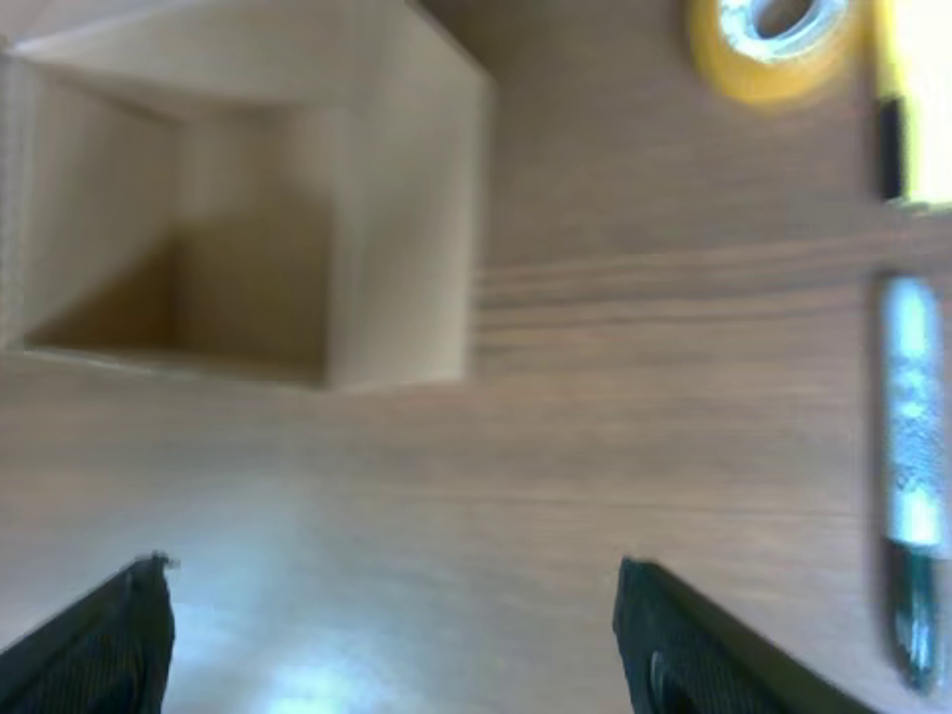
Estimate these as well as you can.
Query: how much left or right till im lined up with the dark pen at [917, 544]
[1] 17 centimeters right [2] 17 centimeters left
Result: 1
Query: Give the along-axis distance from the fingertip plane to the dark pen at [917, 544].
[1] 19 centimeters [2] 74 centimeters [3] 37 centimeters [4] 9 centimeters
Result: 4
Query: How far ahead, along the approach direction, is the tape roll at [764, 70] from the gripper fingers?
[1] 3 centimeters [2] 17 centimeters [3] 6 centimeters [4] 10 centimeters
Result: 2
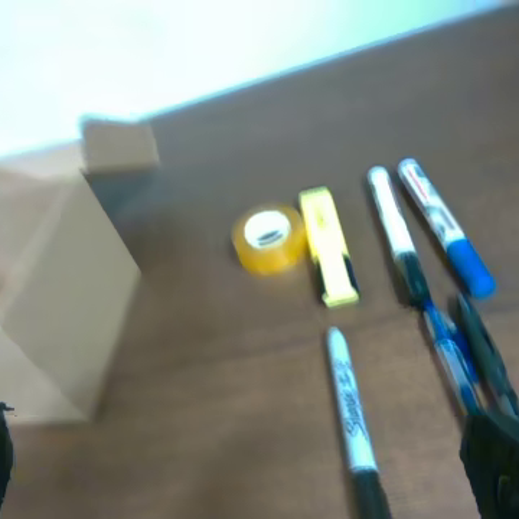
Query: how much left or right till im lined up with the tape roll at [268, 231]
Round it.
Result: 2 centimeters right.
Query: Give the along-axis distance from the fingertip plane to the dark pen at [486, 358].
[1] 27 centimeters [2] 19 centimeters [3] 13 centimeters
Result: 3
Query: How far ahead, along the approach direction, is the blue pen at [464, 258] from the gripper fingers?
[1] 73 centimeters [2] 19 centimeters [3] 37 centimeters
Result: 2
